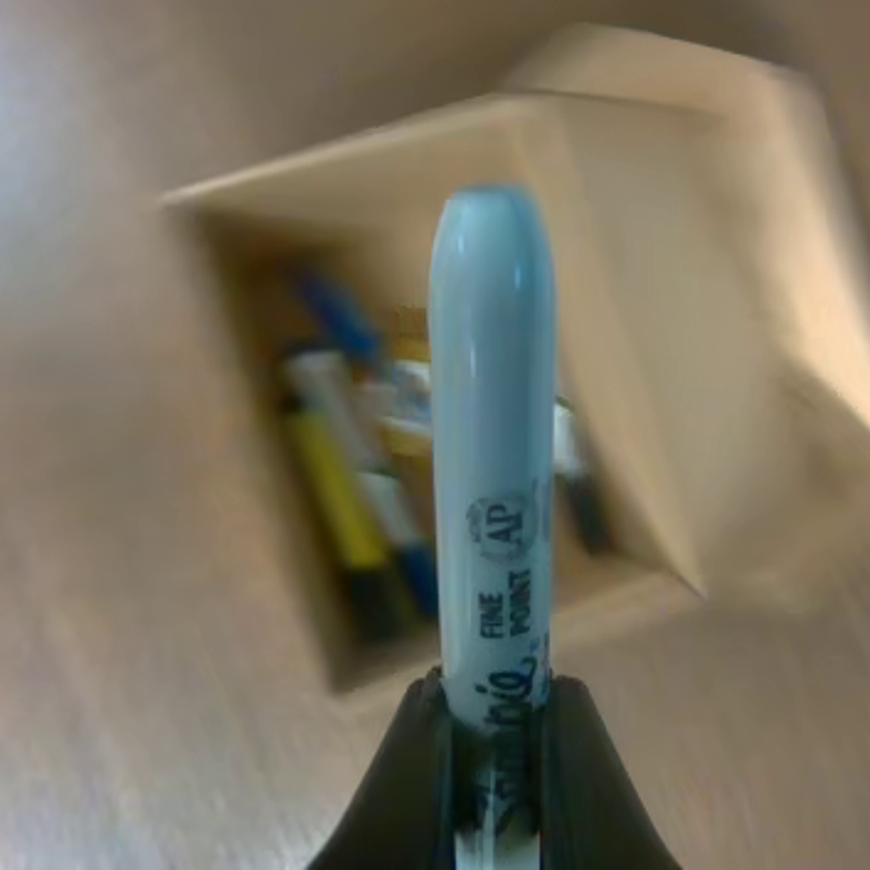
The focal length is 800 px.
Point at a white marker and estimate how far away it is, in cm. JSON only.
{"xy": [491, 282], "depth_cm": 7.2}
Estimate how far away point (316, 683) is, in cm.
37.1
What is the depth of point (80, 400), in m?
0.369
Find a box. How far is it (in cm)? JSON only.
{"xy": [743, 405], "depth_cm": 34.0}
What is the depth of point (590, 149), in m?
0.306
